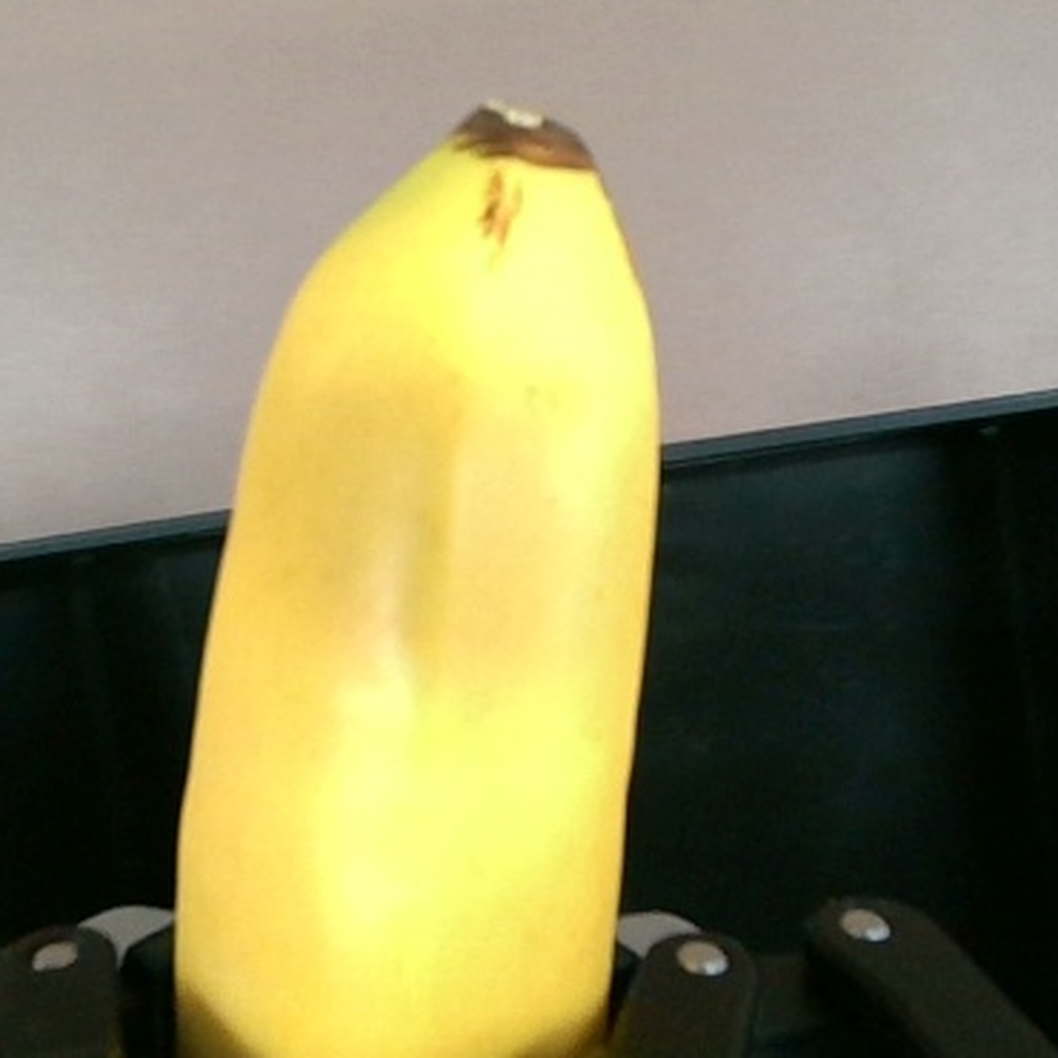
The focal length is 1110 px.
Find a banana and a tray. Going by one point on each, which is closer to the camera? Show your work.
Banana: at (424, 693), depth ~ 9.9 cm
Tray: at (925, 693), depth ~ 35.2 cm
Depths: 9.9 < 35.2
Answer: banana
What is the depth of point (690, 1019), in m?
0.103
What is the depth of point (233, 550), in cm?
11.4
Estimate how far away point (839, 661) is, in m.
0.353
